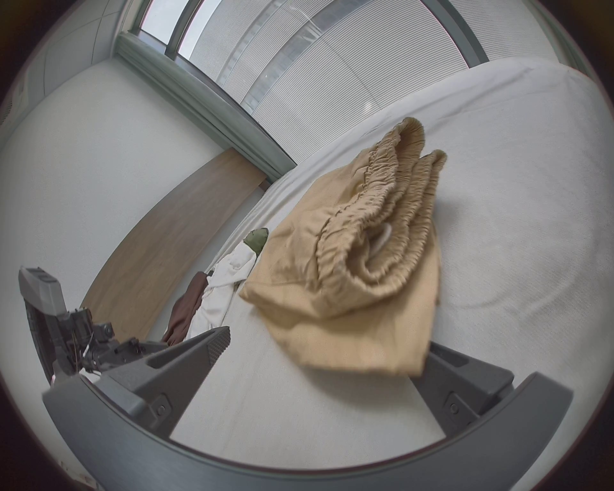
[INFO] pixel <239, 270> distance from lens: 35 centimetres
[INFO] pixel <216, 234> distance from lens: 96 centimetres
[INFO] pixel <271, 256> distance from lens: 20 centimetres
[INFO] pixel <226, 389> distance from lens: 16 centimetres
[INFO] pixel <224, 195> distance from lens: 103 centimetres
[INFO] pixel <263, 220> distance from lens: 56 centimetres
